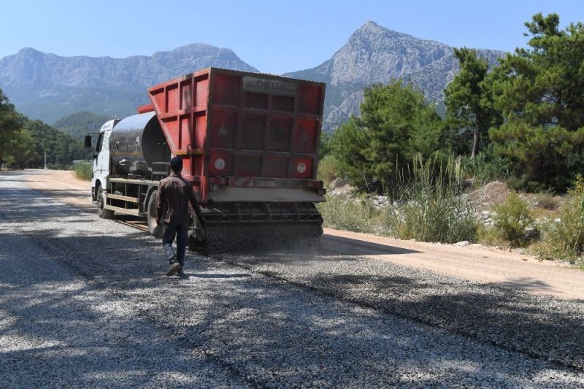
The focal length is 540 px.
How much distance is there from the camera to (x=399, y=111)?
36062mm

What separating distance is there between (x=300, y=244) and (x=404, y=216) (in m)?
4.15

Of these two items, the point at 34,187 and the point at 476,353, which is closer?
the point at 476,353

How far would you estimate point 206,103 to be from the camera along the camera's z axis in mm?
9383

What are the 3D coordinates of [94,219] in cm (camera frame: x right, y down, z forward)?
(-541, 68, 1485)

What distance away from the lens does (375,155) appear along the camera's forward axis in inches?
1309

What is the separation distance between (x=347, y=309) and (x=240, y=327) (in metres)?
1.35

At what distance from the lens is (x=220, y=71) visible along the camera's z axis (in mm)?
9391

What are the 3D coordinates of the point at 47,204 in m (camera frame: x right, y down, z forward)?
(-8.92, 0.37, 19.81)

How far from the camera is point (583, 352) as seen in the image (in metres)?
4.66

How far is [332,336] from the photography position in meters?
4.96

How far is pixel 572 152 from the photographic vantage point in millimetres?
25484

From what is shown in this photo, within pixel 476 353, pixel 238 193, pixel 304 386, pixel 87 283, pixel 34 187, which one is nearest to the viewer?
pixel 304 386

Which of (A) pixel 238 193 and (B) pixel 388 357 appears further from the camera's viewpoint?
(A) pixel 238 193

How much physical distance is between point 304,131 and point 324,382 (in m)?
7.10

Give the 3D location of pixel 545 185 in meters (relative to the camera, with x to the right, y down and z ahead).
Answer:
(12.69, -0.47, 27.14)

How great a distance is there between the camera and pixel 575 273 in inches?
357

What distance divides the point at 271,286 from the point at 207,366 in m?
2.93

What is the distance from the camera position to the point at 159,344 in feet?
15.3

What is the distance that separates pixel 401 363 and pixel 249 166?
621cm

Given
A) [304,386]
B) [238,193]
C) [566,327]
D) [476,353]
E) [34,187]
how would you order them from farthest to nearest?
1. [34,187]
2. [238,193]
3. [566,327]
4. [476,353]
5. [304,386]

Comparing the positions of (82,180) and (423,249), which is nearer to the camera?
(423,249)

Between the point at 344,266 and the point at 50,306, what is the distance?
4.48m
